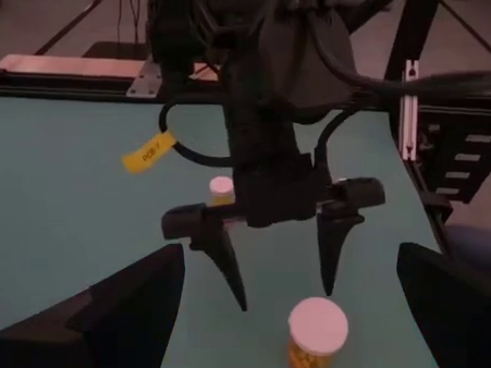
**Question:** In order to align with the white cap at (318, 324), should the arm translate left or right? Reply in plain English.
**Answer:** To center on the white cap at (318, 324), the arm must translate right.

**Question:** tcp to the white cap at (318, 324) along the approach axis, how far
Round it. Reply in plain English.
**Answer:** Along the gripper's pointing direction, the white cap at (318, 324) lies ahead of the fingertips by 12 cm.

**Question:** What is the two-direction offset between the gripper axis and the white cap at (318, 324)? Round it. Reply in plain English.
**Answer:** To center the white cap at (318, 324) on the tool axis, the gripper moves 3 cm right and 13 cm down.

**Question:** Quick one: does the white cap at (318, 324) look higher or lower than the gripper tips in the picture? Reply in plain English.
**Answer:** In the picture, the white cap at (318, 324) appears lower than the gripper tips.

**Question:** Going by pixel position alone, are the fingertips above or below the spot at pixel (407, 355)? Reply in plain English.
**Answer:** In the image, the fingertips are above the spot at pixel (407, 355).

